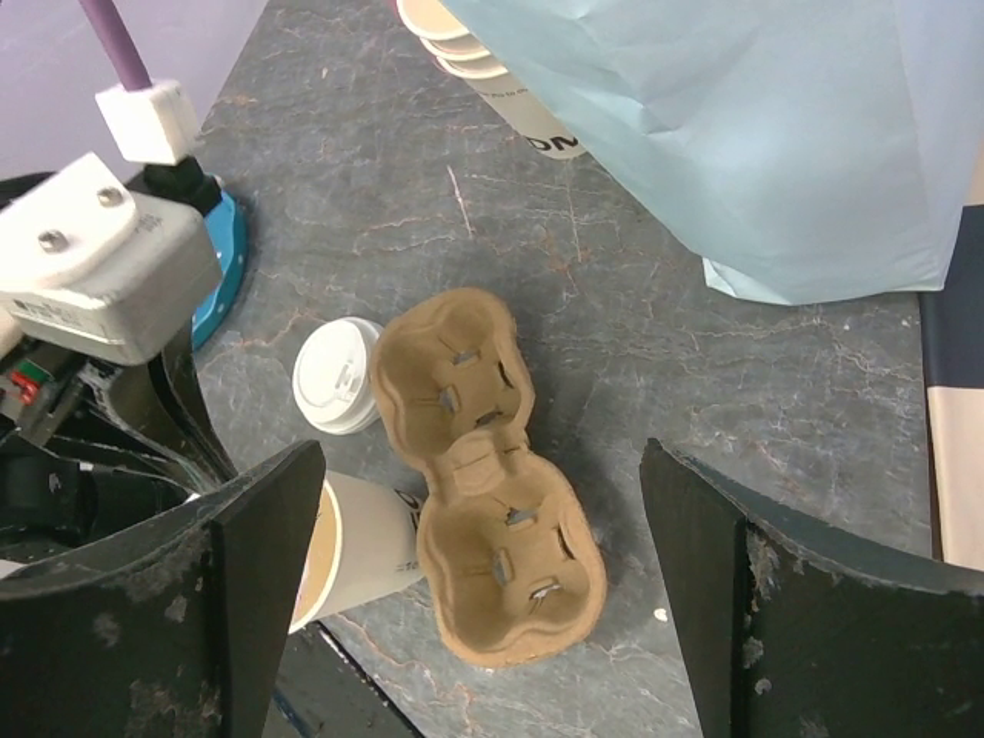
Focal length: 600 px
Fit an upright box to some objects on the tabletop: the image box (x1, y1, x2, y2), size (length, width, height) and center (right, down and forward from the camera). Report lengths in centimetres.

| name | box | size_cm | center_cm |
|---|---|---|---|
| brown cardboard cup carrier | [371, 289, 606, 667] | [20.9, 9.9, 4.8] | [0.0, 5.9, 36.0] |

